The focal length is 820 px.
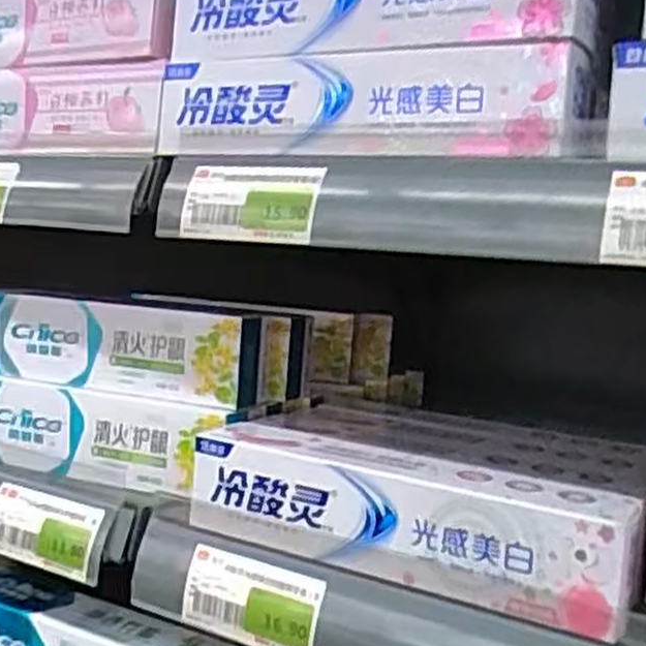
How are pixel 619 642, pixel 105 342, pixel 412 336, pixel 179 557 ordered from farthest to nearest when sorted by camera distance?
pixel 412 336 > pixel 105 342 > pixel 179 557 > pixel 619 642

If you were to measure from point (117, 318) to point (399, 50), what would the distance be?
254 millimetres

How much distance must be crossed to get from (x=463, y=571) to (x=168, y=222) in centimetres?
23.3

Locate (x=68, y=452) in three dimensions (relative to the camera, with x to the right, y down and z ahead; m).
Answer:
(-0.161, 0.082, 0.528)

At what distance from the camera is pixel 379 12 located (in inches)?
15.15

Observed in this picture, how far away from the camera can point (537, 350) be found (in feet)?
2.449

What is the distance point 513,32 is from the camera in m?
0.360

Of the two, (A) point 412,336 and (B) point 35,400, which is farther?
(A) point 412,336

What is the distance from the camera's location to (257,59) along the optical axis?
43.1cm

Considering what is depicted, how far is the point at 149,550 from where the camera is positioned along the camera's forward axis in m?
0.463

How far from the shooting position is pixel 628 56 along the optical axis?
339 millimetres

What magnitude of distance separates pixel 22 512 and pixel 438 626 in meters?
0.272

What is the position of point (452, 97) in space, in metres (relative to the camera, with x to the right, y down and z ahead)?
(0.059, -0.103, 0.371)

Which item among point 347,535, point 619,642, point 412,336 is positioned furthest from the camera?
point 412,336

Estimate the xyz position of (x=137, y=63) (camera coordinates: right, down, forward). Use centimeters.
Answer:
(-10.8, -15.1, 47.6)

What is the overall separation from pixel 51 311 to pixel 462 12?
12.84 inches

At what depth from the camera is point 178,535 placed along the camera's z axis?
0.460 m

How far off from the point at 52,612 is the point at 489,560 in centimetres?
30.5

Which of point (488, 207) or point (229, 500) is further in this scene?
point (229, 500)

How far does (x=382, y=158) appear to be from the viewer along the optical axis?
0.392 metres

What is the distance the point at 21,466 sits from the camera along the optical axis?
54.1 centimetres

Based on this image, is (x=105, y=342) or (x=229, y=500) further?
(x=105, y=342)

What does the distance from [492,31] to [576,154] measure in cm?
7.0
